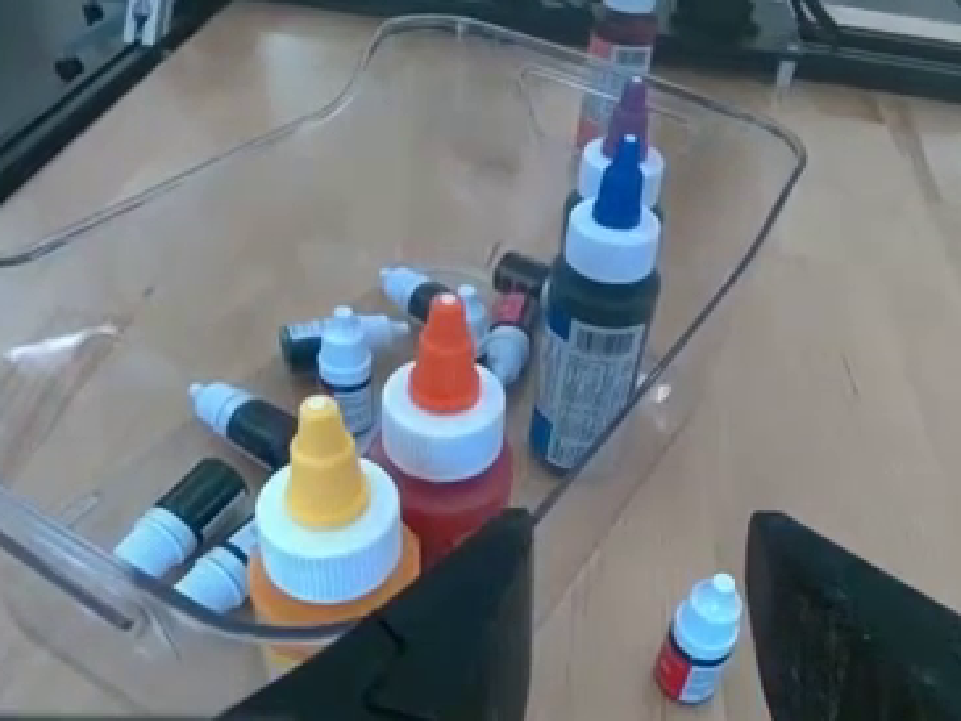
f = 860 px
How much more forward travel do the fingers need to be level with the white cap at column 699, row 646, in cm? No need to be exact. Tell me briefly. 10 centimetres from the fingertips.
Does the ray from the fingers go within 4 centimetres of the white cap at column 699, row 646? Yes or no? No.
